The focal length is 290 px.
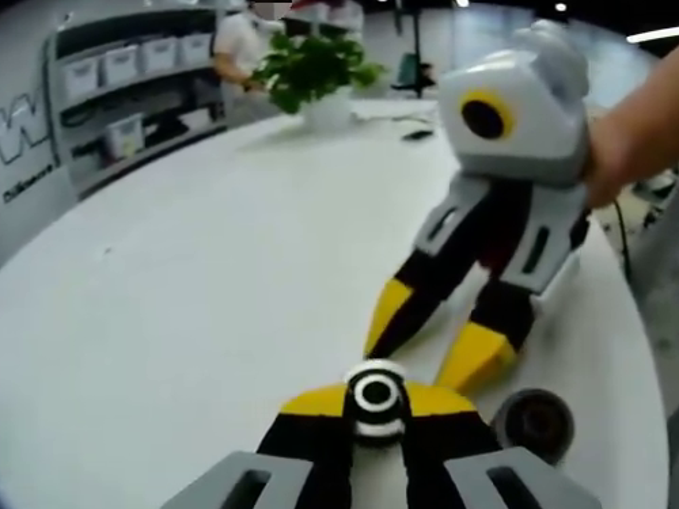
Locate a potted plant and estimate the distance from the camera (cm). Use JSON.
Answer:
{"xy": [315, 67], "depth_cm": 62.0}

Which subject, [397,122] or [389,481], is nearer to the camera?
[389,481]

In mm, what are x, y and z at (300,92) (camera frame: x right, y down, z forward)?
(-111, -422, 668)

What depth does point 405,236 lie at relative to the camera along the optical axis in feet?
0.86

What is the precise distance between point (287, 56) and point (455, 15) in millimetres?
5054

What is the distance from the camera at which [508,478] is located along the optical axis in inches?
1.69

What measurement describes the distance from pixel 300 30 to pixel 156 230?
3.65m

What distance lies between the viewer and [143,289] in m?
0.23

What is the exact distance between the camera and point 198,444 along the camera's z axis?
116mm

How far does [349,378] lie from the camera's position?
13.0 centimetres

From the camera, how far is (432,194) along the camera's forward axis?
0.34 metres

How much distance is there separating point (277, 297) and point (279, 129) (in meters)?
0.86

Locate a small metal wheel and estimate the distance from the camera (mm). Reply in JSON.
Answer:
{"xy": [376, 397], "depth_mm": 121}

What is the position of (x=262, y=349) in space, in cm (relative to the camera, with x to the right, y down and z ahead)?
(-4.9, 5.9, 17.1)

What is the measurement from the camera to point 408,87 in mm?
1758

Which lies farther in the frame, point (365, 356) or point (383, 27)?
point (383, 27)

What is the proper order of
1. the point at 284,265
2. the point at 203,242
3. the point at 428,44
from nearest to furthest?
1. the point at 284,265
2. the point at 203,242
3. the point at 428,44

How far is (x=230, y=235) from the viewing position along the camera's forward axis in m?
0.30

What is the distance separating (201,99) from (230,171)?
99.01 inches
